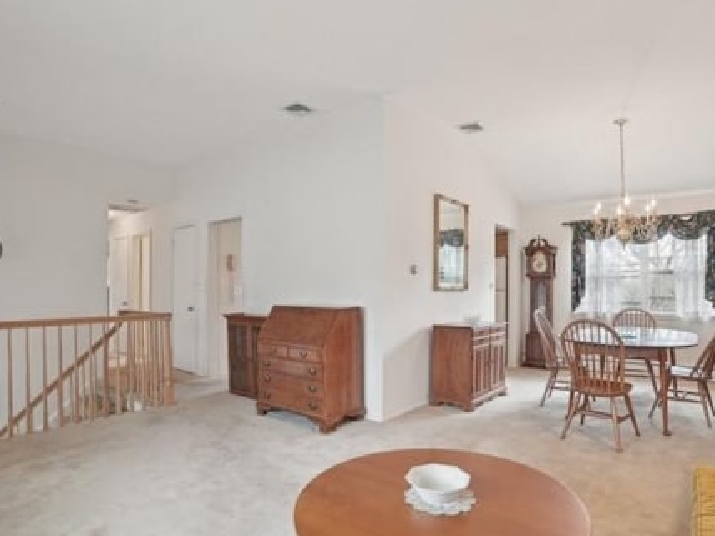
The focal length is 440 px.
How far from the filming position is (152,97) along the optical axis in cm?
404

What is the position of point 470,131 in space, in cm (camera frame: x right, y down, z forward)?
(119, -141, 452)

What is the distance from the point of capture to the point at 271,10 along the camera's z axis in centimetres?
273

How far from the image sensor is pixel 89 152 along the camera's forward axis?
17.9ft

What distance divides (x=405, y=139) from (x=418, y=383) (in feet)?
7.45

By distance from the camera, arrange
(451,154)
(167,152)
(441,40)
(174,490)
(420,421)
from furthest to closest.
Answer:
(167,152), (451,154), (420,421), (441,40), (174,490)

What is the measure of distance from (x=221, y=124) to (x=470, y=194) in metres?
2.75

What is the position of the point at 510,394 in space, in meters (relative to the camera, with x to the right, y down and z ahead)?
(1.64, 1.35, 4.47)

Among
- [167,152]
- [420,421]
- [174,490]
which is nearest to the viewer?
[174,490]

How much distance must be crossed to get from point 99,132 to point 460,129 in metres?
3.77

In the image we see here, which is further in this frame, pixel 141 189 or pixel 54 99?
pixel 141 189

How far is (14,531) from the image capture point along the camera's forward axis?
2.11 meters

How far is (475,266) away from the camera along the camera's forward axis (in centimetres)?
508

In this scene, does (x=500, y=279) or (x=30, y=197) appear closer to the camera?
(x=30, y=197)

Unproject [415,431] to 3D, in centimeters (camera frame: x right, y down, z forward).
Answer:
(47, 131, 340)

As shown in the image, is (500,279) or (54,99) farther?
(500,279)

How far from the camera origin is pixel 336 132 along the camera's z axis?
412 cm

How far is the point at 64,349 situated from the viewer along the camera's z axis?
16.7ft

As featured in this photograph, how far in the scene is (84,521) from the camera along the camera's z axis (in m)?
2.18

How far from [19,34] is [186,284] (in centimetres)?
333

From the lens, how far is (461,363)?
13.1 feet

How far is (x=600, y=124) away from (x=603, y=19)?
177 centimetres

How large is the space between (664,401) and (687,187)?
3269mm
